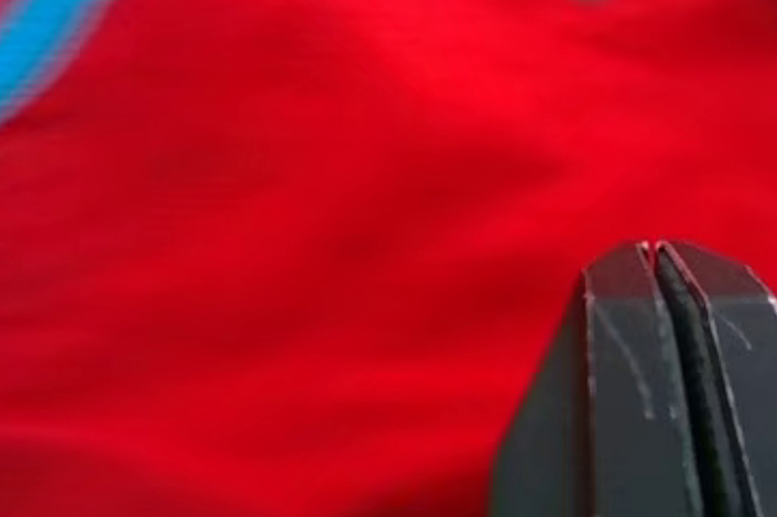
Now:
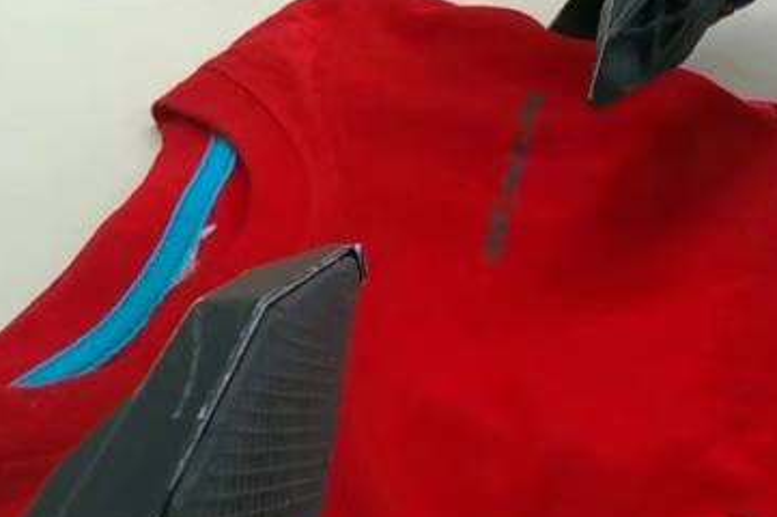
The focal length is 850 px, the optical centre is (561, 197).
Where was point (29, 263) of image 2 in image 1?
out of view
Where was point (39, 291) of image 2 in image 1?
out of view
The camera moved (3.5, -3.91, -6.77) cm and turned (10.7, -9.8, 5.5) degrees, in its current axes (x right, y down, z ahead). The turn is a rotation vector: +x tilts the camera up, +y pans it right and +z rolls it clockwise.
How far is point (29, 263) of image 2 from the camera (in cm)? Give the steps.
In image 1: out of view, so can't triangulate
Estimated depth ≈ 22.9 cm
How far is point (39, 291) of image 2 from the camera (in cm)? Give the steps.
In image 1: out of view, so can't triangulate
Estimated depth ≈ 22.2 cm
